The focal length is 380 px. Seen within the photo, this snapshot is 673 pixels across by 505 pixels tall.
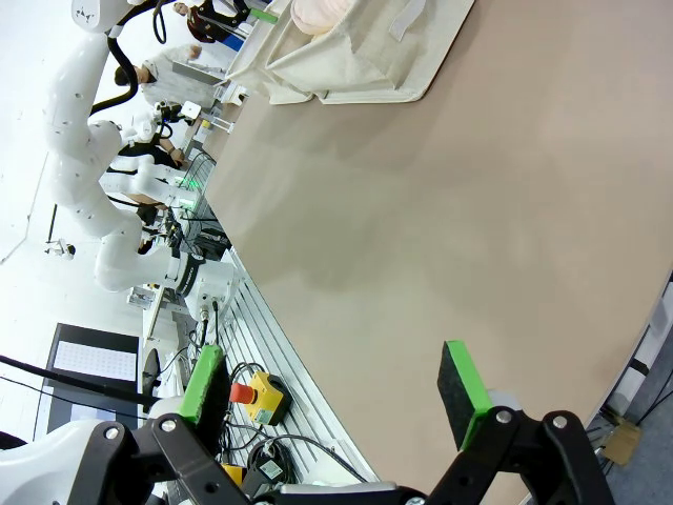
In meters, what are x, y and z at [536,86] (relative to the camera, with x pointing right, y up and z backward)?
(0.171, 0.148, -0.272)

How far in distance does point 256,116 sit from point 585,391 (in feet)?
3.244

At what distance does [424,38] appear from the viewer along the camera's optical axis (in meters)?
0.389

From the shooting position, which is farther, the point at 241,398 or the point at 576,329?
the point at 241,398

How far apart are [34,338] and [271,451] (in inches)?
163.91

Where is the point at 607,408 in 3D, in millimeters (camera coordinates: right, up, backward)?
(192, -106, -208)

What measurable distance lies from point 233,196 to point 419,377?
700 mm

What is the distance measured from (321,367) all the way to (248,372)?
0.502 meters

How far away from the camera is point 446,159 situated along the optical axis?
0.341 meters

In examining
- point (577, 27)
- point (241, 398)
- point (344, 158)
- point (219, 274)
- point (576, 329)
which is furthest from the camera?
point (219, 274)

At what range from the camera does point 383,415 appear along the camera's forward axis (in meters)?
0.303

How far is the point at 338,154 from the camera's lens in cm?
51.4

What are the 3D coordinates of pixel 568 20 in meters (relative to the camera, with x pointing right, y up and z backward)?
(0.212, 0.220, -0.254)

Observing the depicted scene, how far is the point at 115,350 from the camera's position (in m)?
1.195

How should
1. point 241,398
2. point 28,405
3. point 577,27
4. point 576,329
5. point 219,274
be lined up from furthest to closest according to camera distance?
point 28,405
point 219,274
point 241,398
point 577,27
point 576,329

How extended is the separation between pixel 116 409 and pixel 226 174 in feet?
2.713

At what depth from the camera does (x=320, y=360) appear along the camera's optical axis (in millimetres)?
399

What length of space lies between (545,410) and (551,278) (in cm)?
8.6

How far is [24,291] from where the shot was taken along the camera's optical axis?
3264mm

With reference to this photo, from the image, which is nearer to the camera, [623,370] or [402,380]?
[623,370]

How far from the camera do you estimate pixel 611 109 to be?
210 mm

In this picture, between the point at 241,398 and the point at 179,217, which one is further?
the point at 179,217

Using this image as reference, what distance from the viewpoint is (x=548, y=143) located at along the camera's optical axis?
25.2 centimetres
